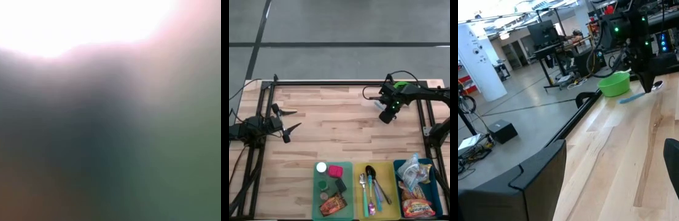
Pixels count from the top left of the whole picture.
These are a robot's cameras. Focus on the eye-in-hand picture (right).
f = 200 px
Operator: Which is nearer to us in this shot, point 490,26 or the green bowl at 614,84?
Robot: green bowl at 614,84
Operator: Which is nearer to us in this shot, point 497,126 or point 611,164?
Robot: point 611,164
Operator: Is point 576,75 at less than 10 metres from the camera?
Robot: Yes.
